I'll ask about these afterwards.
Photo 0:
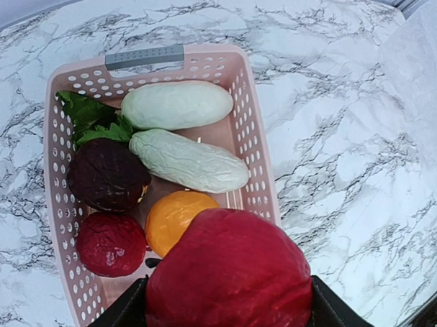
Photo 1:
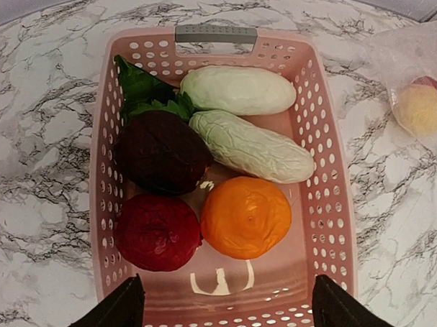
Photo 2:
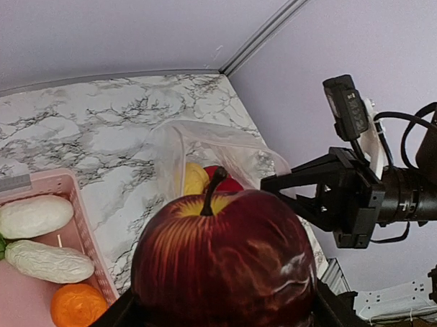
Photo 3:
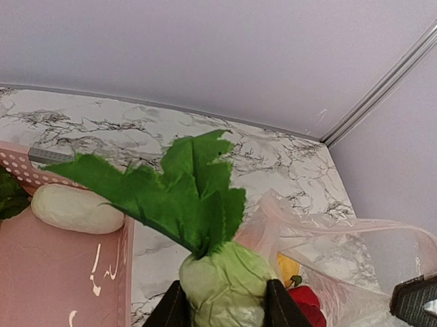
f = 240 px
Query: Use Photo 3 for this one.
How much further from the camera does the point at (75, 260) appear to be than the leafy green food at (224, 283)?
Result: 17.8 centimetres
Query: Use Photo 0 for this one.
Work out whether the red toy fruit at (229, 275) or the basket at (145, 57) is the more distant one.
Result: the basket
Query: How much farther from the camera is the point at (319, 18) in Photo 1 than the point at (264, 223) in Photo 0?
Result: 26.1 centimetres
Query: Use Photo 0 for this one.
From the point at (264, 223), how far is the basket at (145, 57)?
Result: 20.1 centimetres
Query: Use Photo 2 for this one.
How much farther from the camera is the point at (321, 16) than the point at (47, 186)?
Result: 25.0 centimetres
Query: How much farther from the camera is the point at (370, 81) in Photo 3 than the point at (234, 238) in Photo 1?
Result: 34.6 centimetres
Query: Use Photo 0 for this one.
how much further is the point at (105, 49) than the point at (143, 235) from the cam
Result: 6.2 centimetres
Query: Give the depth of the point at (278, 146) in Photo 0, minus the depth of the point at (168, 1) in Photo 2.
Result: -8.7 centimetres
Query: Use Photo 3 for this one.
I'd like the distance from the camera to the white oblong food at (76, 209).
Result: 25.2 centimetres
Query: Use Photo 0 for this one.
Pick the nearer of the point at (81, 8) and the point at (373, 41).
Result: the point at (81, 8)
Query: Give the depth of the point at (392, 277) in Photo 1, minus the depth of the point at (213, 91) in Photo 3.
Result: -25.4 centimetres
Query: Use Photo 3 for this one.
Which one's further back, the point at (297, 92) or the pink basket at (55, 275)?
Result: the point at (297, 92)
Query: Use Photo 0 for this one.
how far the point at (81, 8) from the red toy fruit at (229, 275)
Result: 43.1 centimetres
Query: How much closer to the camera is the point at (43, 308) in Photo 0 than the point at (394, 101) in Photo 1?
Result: 7.0 centimetres
